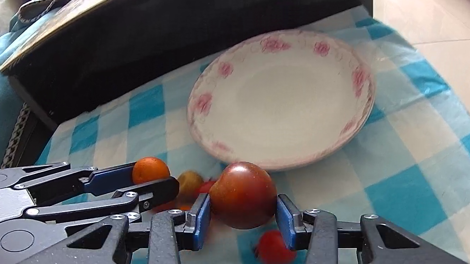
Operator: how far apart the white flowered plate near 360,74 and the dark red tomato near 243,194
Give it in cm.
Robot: Close to 17.6 cm.
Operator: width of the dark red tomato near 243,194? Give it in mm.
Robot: My estimate is 35 mm.
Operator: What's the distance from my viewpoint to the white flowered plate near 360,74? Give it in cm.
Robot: The depth is 23.1 cm.
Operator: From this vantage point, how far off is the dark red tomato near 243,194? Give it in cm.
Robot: 12.7 cm, roughly.
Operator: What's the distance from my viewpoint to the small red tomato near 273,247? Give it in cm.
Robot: I'd estimate 16.9 cm.
